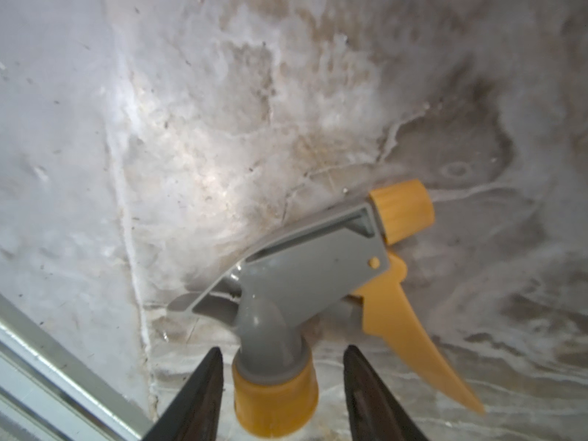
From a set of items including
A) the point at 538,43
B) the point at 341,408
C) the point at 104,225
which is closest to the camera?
the point at 538,43

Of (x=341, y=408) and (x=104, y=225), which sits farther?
(x=341, y=408)

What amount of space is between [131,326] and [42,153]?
0.236 feet

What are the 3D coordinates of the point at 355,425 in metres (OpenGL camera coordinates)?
(0.020, -0.063, -0.083)

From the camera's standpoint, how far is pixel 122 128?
7.8 centimetres

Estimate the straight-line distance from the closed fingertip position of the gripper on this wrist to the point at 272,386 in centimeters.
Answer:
1.4

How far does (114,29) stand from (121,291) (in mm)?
88

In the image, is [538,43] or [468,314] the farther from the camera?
[468,314]

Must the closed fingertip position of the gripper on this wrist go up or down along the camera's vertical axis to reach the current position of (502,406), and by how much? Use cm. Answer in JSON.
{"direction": "down", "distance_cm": 2.7}

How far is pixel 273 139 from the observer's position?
0.078 m

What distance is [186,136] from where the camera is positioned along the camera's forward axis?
0.258 ft

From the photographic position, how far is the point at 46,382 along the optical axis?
0.122 m

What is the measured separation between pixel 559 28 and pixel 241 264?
104 mm

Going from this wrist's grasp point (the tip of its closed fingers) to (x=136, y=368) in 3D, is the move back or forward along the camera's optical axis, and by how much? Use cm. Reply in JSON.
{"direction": "forward", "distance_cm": 2.1}

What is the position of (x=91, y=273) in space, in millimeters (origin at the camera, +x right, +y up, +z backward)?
(-84, -20, -98)

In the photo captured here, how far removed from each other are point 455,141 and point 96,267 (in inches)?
5.39

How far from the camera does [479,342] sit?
0.103 m

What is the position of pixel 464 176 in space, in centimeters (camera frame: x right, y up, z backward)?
(5.4, 1.3, -8.0)

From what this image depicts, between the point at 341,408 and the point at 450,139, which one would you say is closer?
the point at 450,139

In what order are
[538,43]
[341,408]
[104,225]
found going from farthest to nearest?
[341,408] → [104,225] → [538,43]

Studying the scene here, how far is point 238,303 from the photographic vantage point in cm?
8.8

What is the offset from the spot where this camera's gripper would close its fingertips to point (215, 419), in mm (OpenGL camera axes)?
(-23, -12, 14)

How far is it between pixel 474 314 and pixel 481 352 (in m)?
0.019

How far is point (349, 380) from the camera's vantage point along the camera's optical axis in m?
0.089

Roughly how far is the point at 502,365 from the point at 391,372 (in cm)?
4.4

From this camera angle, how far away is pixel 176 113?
76 millimetres

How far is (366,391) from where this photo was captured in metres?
0.072
